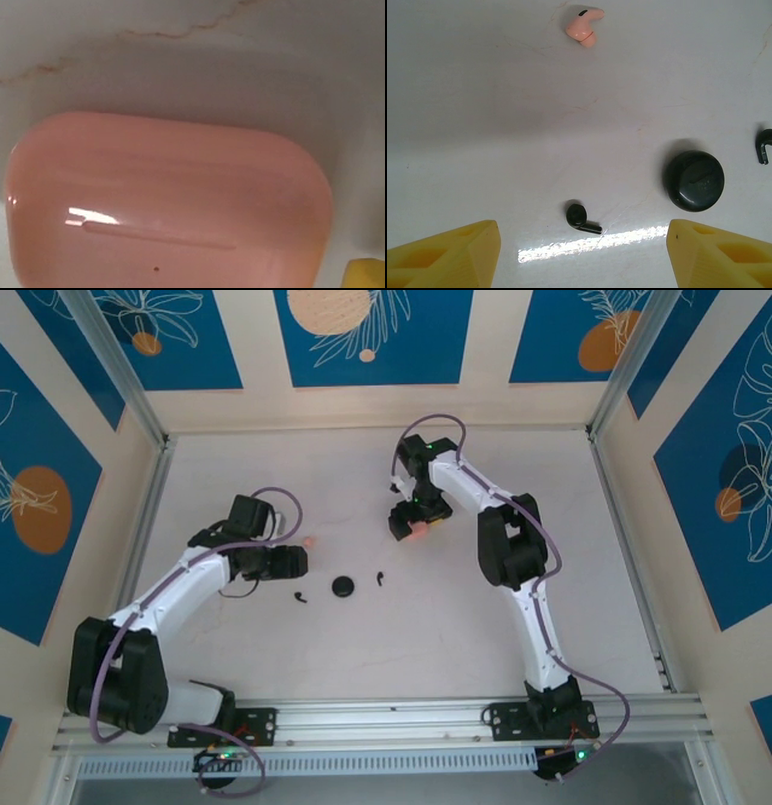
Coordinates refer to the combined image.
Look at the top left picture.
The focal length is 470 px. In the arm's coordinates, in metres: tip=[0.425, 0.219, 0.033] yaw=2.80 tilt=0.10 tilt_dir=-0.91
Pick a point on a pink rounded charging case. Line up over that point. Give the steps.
Pink rounded charging case: at (168, 224)
Going straight down, the gripper lands at: (146, 278)
Offset right in the picture ≈ 0.004 m
Offset up in the picture ≈ 0.018 m
Picture right, in the arm's axes = (cos(yaw), sin(yaw)) = (cos(2.80), sin(2.80)) = (-0.942, 0.335)
Picture up, in the arm's axes = (-sin(yaw), cos(yaw)) = (-0.335, -0.942)
Move = offset right * picture right + offset up * picture up = 0.004 * (-0.942, 0.335) + 0.018 * (-0.335, -0.942) = (-0.010, -0.016) m
Target = tip + move = (0.425, 0.219) + (-0.010, -0.016) = (0.415, 0.203) m
Distance to move = sqrt((-0.010)^2 + (-0.016)^2) = 0.019 m
Lined up before moving (within 0.02 m)? 0.019 < 0.02, so yes
